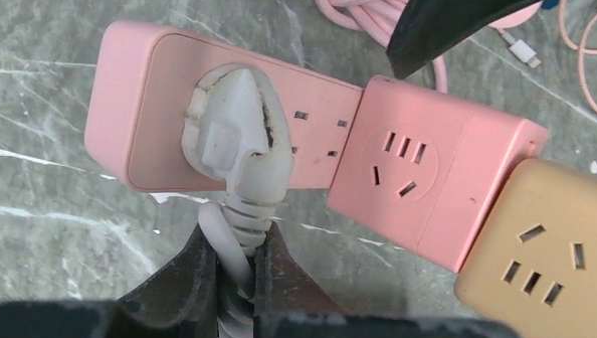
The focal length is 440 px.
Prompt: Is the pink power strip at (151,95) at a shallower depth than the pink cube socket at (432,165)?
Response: yep

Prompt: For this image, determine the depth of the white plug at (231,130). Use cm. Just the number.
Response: 11.1

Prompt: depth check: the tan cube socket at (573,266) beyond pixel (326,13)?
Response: nope

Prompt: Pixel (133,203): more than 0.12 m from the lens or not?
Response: yep

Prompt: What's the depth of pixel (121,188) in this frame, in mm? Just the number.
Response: 295

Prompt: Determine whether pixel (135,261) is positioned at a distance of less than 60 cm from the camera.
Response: yep

